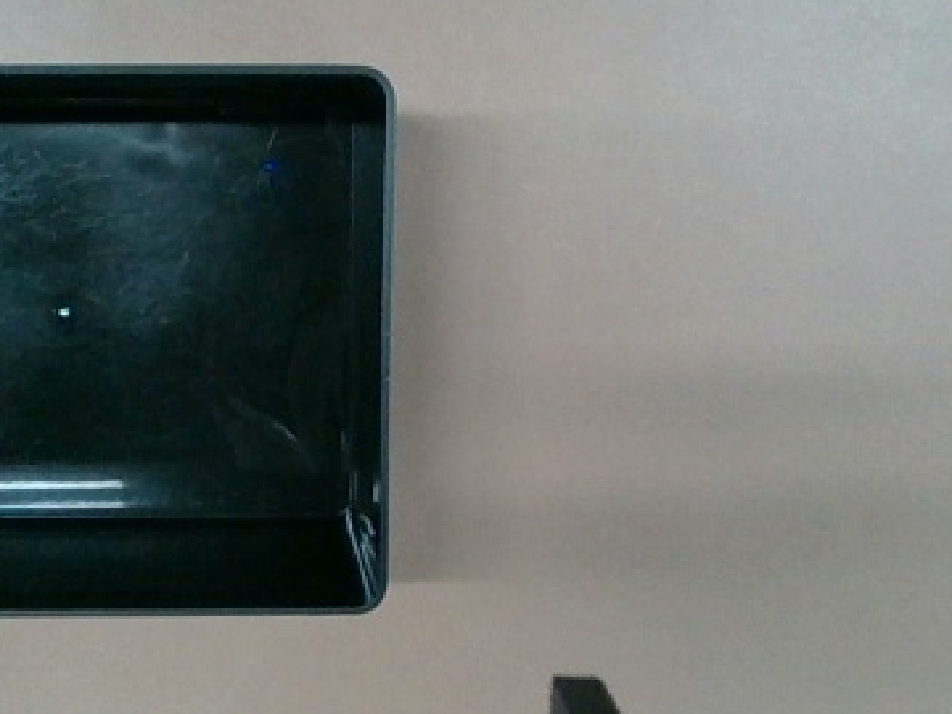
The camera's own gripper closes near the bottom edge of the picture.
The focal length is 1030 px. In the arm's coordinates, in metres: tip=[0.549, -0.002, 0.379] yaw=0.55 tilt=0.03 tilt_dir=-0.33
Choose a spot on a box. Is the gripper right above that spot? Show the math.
Box: at (11, 339)
Spot straight below the gripper: (284, 341)
Offset right in the picture ≈ -0.143 m
Offset up in the picture ≈ 0.002 m
Picture right, in the arm's axes = (cos(yaw), sin(yaw)) = (cos(0.55), sin(0.55)) = (0.853, 0.523)
Picture up, in the arm's axes = (-sin(yaw), cos(yaw)) = (-0.523, 0.853)
Move = offset right * picture right + offset up * picture up = -0.143 * (0.853, 0.523) + 0.002 * (-0.523, 0.853) = (-0.123, -0.073) m
New position = tip + move = (0.549, -0.002) + (-0.123, -0.073) = (0.426, -0.075) m
Length of the move = sqrt((-0.123)^2 + (-0.073)^2) = 0.143 m
Lined up (within 0.02 m)? 0.143 >= 0.02, so no
